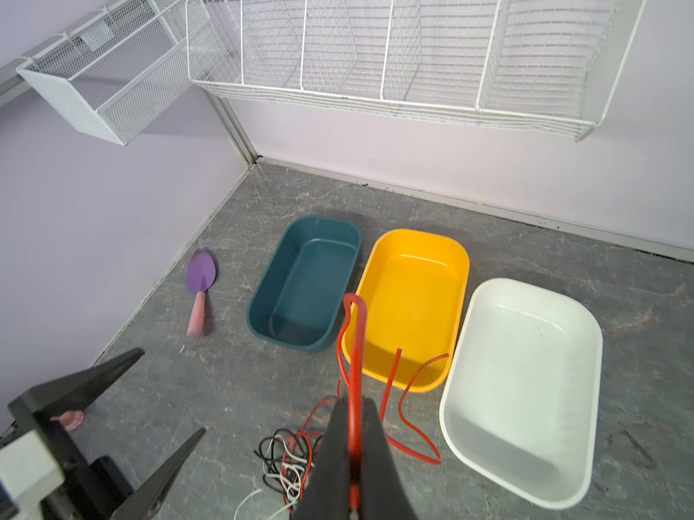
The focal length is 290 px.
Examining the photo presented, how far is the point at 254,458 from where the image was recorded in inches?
18.27

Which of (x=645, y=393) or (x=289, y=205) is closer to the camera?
(x=645, y=393)

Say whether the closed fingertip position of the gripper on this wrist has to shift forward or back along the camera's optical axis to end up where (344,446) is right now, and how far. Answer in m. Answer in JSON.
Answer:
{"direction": "back", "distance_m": 0.023}

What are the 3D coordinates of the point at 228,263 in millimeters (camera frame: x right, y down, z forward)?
(-269, 7, 671)

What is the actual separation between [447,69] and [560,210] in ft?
1.071

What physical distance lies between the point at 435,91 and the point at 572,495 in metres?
0.535

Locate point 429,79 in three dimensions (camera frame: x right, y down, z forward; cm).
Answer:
(13.5, -27.7, 46.7)

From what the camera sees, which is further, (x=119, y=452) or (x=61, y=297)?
(x=61, y=297)

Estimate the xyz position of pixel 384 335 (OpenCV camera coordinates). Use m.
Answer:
(0.066, 0.120, 0.503)

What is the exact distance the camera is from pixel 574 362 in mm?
411

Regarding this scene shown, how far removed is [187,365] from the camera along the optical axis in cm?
56.9

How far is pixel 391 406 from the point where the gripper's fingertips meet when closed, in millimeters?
398

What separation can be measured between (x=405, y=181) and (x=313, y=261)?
27.6cm

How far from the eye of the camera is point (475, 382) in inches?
17.30

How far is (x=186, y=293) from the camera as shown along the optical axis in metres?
0.657

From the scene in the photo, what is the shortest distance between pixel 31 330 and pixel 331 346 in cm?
55.9

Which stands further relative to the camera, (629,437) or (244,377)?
(244,377)

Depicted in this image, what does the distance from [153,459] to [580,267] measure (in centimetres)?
77.6

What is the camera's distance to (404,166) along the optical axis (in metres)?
0.638

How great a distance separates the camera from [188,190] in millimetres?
751

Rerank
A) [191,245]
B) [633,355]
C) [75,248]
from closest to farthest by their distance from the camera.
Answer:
[633,355] < [75,248] < [191,245]

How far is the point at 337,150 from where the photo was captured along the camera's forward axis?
0.698m

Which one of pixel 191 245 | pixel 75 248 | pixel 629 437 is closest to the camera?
pixel 629 437

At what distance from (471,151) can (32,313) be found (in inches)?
33.79

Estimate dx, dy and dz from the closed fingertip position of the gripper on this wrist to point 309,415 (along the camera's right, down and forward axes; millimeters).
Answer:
(-61, 185, 380)

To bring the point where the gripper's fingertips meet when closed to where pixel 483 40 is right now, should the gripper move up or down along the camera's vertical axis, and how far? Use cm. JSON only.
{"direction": "up", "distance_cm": 33.0}

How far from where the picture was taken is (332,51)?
19.56 inches
